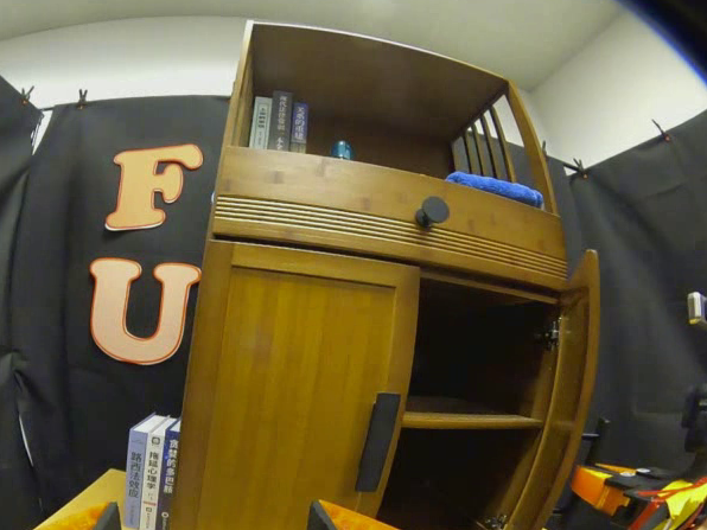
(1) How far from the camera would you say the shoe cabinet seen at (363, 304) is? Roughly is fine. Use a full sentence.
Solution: The range from the camera to the shoe cabinet seen at (363, 304) is 45 cm.
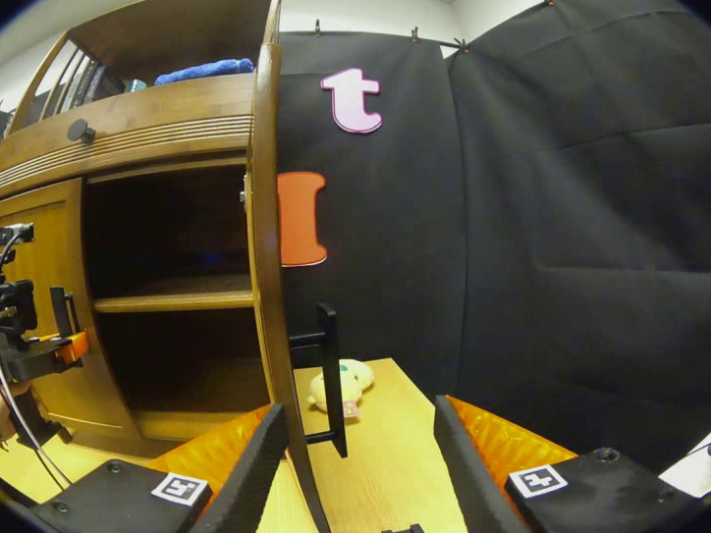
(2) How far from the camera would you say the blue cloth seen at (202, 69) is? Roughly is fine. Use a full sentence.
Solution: The range from the camera to the blue cloth seen at (202, 69) is 38 cm.
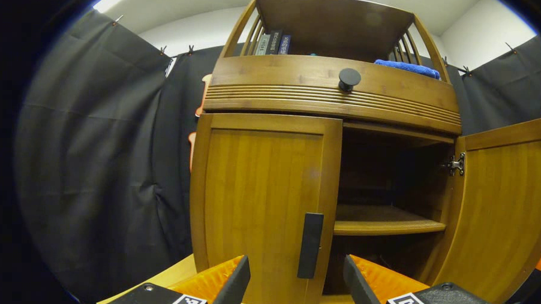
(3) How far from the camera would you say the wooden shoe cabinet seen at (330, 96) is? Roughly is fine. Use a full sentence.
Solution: The range from the camera to the wooden shoe cabinet seen at (330, 96) is 31 cm.
